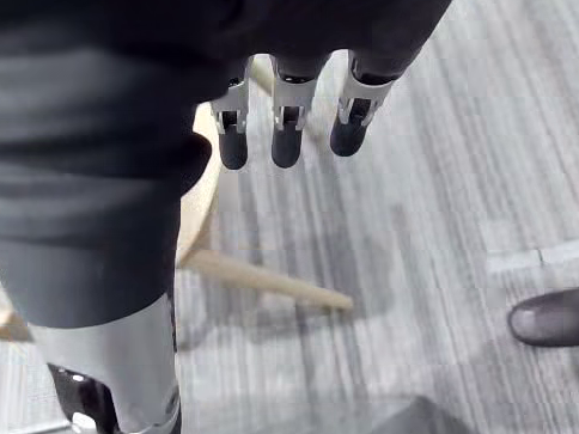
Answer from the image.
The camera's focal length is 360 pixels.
Input: Tell me the distance from the viewpoint to the point at (449,132). (in inches) No need to be exact.
Output: The point at (449,132) sits about 25 in away.
Input: Which is farther out, the point at (44,405) or the point at (532,370)?
Output: The point at (44,405) is the more distant one.
Input: From where this photo was taken, how far away is the point at (446,59) (inches)? No need to be exact.
Output: Close to 27 in.
Input: Give the depth of the point at (365,62) relative to the camera. (in inches) No need to be exact.
Output: Roughly 4 in from the viewpoint.
Input: How far away from the viewer does the point at (421,209) sit (inches)? No need to be exact.
Output: It's 25 in away.
Input: Depth reading at the point at (480,358) (inches)? No need to be exact.
Output: That's 21 in.
